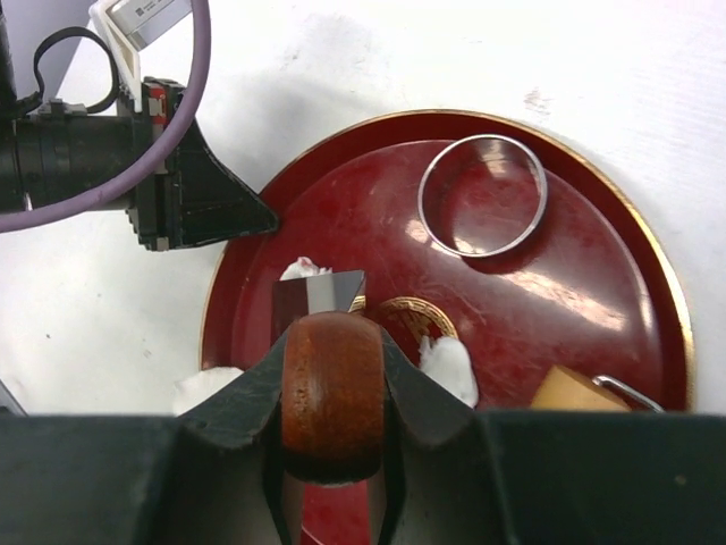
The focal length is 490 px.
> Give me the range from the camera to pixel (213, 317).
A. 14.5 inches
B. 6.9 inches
A
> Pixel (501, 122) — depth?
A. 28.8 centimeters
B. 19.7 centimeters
A
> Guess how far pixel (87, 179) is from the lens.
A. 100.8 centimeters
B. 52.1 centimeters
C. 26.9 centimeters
C
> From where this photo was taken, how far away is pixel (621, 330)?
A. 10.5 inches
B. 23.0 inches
A
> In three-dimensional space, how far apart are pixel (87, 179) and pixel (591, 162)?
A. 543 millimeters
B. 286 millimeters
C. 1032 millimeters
B
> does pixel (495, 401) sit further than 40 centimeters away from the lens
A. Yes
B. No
B
